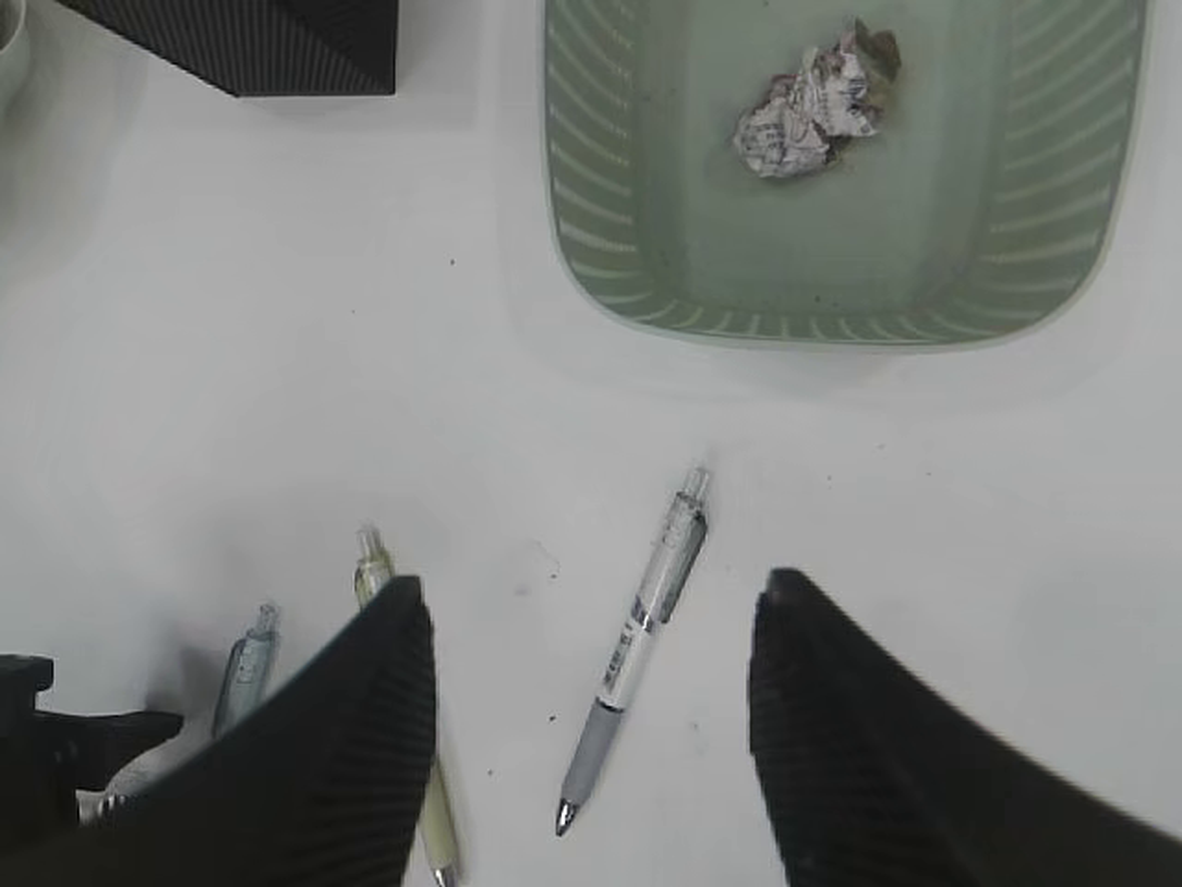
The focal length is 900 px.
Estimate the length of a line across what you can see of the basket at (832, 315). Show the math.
Real span ≈ 14.9 cm
Opposite edges: (549, 173), (1121, 173)
Span in the image = 1121 - 549 = 572 px
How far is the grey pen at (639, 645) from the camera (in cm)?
35.0
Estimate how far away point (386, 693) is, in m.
0.09
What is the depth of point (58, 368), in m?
0.39
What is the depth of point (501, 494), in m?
0.36
